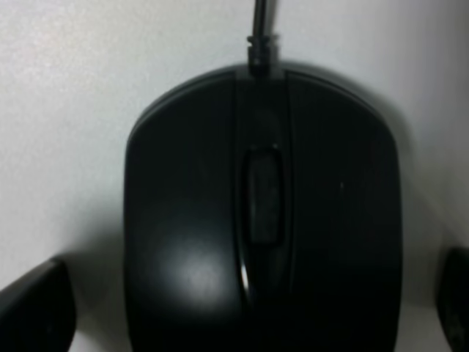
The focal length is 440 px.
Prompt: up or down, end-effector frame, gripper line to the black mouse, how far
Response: 3.7 centimeters up relative to the gripper axis.

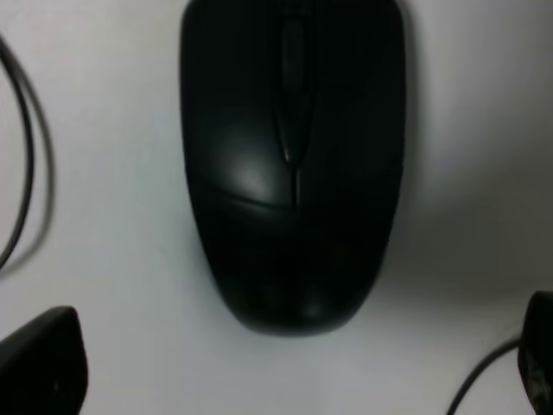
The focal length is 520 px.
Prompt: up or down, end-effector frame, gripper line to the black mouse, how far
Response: 5.4 centimeters up relative to the gripper axis.

